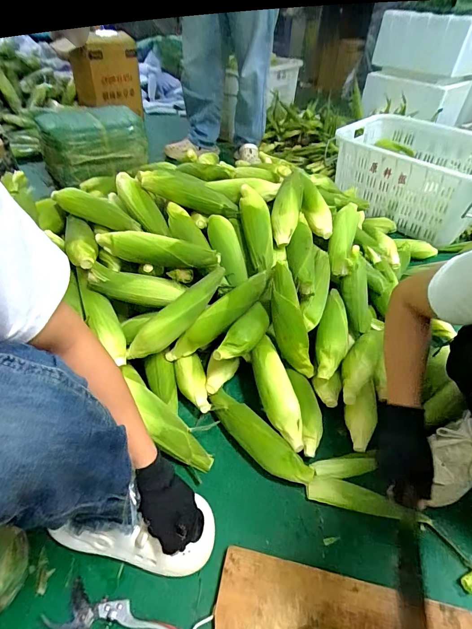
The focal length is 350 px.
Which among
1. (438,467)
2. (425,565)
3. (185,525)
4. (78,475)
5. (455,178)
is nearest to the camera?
(78,475)

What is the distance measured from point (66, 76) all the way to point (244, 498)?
243.3cm

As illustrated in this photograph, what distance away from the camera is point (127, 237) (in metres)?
0.74

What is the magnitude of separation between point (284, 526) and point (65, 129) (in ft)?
5.30

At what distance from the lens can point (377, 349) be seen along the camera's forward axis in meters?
0.83

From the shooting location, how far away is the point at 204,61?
5.140 feet

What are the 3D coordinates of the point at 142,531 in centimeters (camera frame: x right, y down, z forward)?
(-13.0, 30.2, 48.6)

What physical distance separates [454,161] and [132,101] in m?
1.81

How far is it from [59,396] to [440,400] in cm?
79.3

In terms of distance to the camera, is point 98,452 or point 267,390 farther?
point 267,390

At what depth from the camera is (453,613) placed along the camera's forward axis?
0.52 metres

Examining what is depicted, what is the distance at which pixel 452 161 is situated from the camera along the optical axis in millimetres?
1437

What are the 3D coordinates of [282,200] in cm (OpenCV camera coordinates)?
(10.7, -26.4, 80.7)

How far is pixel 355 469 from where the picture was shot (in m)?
0.65

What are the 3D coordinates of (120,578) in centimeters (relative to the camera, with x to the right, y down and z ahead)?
(-17.4, 39.8, 52.5)

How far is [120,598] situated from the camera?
19.79 inches

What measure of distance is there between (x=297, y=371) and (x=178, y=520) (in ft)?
1.28

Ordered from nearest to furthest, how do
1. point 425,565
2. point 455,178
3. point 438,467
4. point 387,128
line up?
point 425,565, point 438,467, point 455,178, point 387,128

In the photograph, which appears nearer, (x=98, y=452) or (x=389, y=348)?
(x=98, y=452)

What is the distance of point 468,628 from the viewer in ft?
1.66

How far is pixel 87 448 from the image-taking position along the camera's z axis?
0.809ft

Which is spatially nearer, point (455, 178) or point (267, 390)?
point (267, 390)

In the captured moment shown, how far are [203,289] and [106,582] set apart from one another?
51.4cm
